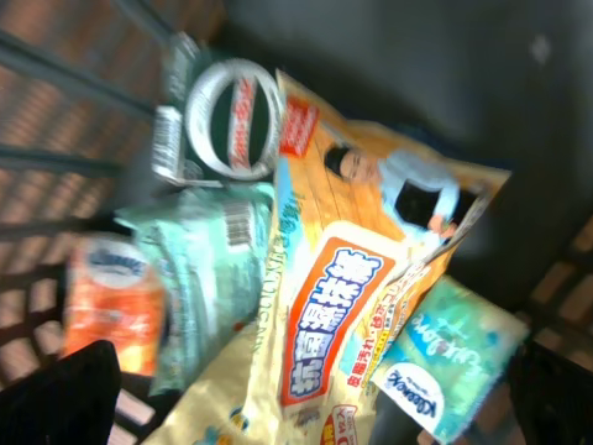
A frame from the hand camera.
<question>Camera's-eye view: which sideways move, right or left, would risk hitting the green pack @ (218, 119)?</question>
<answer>left</answer>
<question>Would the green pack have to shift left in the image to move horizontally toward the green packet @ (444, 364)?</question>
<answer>no</answer>
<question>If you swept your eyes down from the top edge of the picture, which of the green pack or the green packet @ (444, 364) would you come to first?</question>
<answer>the green pack</answer>
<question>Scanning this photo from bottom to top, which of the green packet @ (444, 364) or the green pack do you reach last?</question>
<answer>the green pack</answer>
